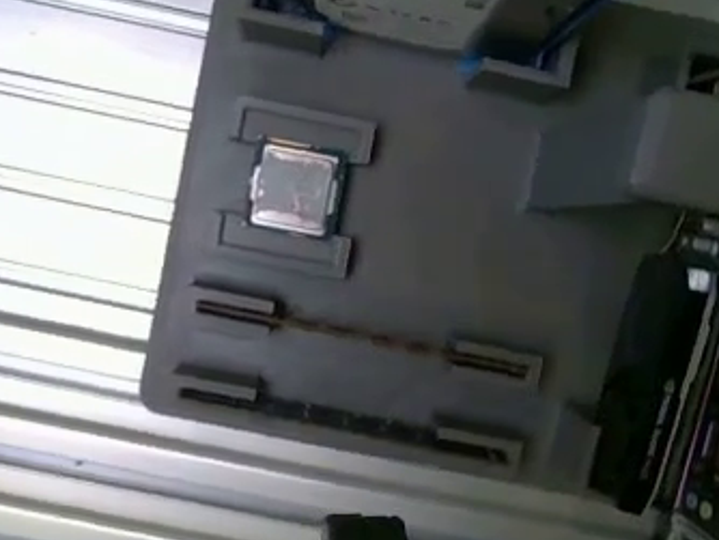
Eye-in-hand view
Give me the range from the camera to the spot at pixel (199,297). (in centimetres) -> 33.2 cm
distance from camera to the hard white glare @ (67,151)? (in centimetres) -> 35.3 cm
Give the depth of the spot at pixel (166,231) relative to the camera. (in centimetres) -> 35.7 cm
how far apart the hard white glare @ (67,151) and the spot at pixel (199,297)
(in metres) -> 0.088 m
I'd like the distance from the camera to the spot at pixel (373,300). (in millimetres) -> 357 mm
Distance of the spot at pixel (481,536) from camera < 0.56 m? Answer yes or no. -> yes
